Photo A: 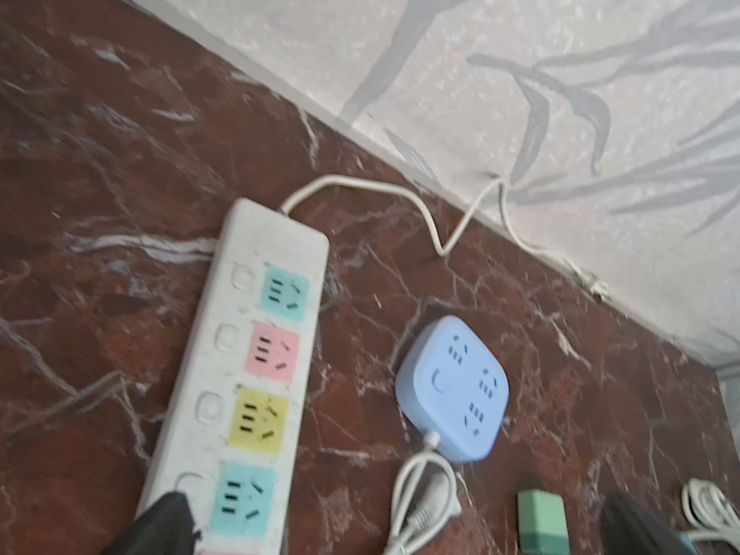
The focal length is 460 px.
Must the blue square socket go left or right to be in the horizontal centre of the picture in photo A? right
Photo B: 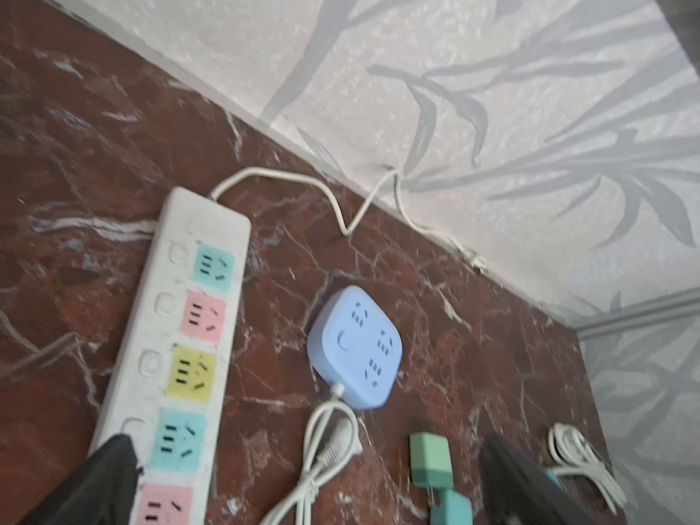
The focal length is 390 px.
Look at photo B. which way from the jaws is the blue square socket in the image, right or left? left
